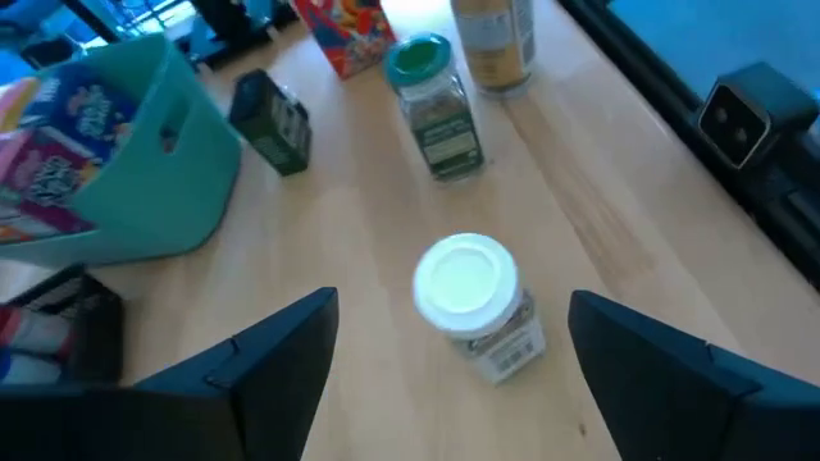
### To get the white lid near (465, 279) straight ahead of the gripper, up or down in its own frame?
down

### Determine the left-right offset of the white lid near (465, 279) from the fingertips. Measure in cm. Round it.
1 cm right

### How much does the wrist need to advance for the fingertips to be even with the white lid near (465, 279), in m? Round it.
0.06 m

